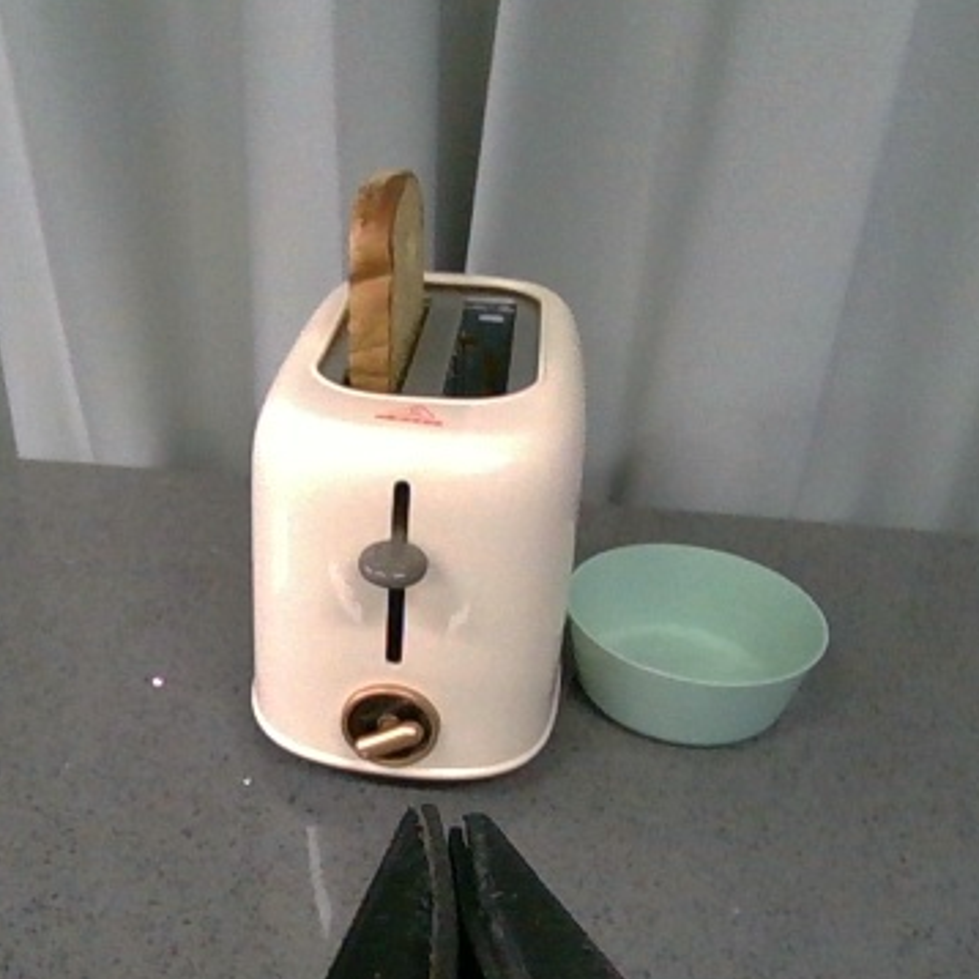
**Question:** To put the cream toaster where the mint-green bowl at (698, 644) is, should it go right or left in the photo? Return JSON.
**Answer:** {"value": "right"}

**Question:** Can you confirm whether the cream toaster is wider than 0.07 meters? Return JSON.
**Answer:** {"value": true}

